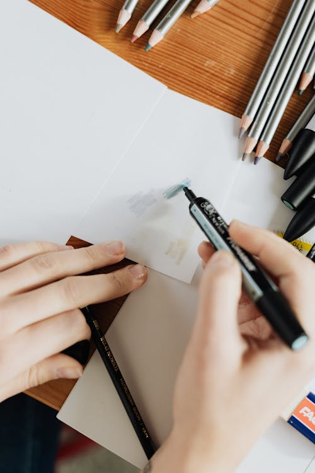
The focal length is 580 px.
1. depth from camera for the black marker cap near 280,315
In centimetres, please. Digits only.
35.6
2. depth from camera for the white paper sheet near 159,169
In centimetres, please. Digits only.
48.4
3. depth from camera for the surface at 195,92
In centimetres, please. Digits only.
50.4
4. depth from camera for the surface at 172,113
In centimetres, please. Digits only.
49.9
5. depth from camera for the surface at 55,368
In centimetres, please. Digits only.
42.4
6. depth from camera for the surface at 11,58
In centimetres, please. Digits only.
49.6
